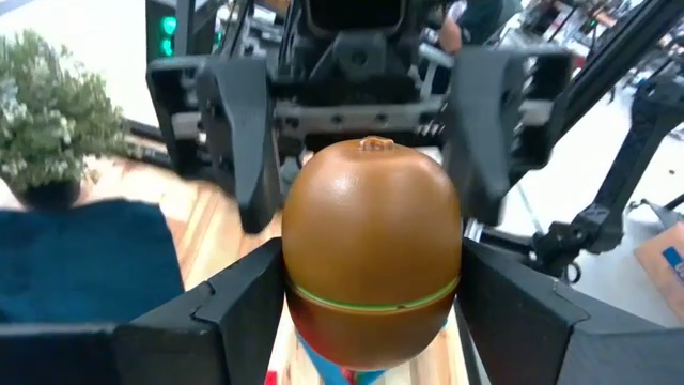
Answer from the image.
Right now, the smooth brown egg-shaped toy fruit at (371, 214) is 33 millimeters from the gripper tips.
